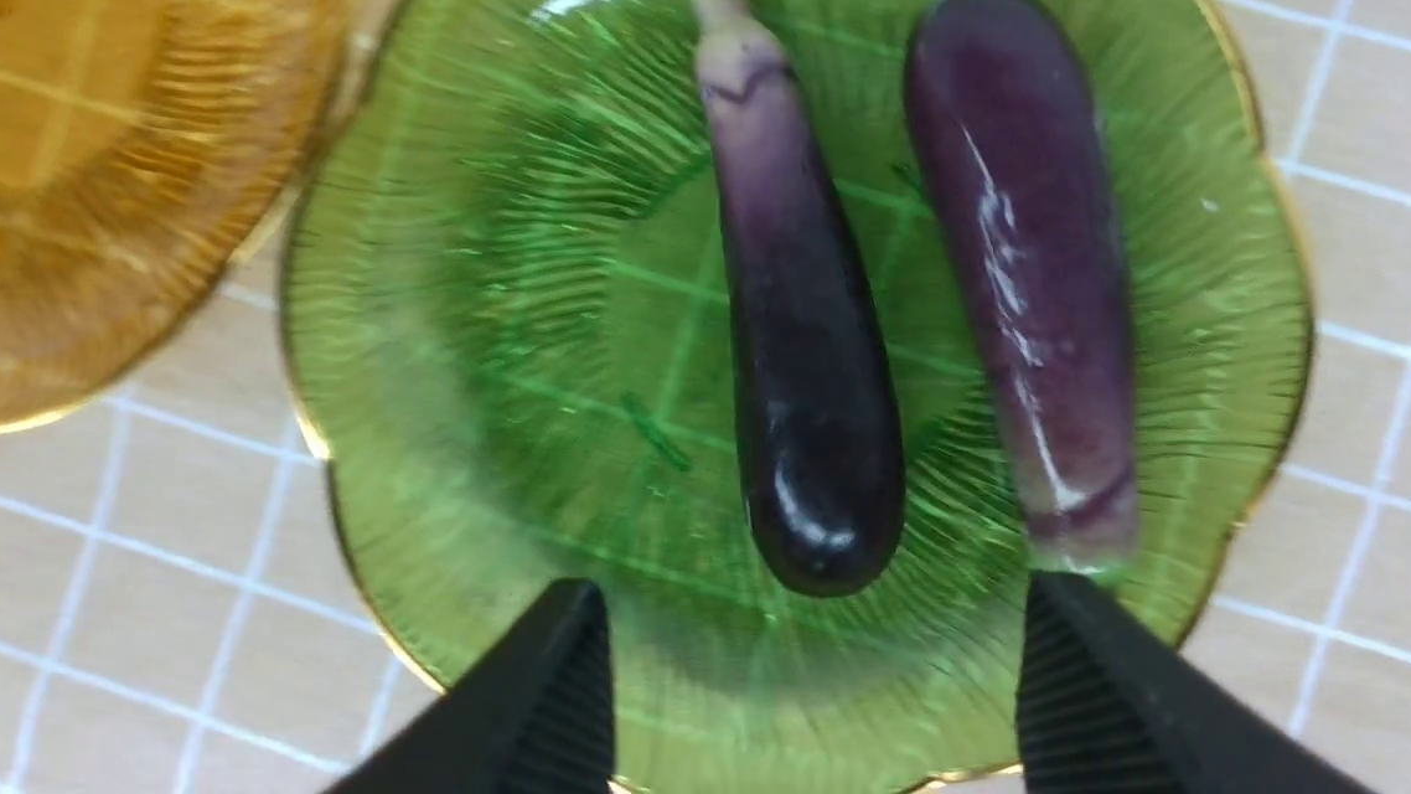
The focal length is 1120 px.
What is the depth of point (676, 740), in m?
0.294
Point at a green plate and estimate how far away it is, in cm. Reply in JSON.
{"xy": [505, 312], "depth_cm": 32.0}
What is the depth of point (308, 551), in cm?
32.4
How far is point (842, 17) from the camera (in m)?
0.300
